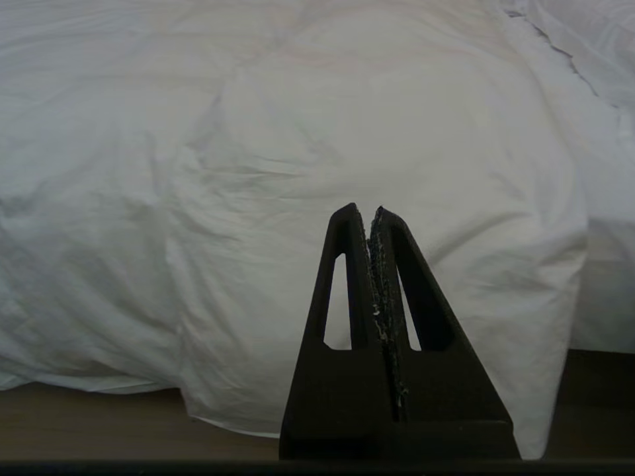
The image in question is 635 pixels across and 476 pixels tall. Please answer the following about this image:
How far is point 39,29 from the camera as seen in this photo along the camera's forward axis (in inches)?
39.13

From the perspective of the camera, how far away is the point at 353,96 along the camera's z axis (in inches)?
19.98

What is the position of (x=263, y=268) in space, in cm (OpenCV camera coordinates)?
(-5.9, 3.3, 47.9)

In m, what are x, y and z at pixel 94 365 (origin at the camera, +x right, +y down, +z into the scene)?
(-0.321, 0.183, 0.630)

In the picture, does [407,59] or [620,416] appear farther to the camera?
[620,416]

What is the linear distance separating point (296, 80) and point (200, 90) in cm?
19.2

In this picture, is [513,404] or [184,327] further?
[184,327]

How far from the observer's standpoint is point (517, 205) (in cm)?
42.2

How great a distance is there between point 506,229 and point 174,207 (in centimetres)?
36.4

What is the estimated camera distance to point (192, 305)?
0.51m

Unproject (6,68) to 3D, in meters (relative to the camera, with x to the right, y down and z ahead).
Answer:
(-0.537, -0.293, 0.764)

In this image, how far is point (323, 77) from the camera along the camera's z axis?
529 millimetres

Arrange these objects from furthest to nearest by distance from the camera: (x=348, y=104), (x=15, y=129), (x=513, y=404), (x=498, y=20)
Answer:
(x=498, y=20) → (x=15, y=129) → (x=348, y=104) → (x=513, y=404)

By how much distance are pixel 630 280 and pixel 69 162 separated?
0.72 metres

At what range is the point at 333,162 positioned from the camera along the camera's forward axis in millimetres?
475

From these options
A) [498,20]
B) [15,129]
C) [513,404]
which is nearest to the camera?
[513,404]

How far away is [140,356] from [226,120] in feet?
1.15

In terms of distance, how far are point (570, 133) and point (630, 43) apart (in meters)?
0.22

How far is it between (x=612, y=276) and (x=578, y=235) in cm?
17.0

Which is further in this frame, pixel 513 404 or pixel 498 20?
pixel 498 20

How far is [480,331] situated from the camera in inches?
16.65

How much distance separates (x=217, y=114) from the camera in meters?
0.51

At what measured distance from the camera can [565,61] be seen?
80.9 centimetres
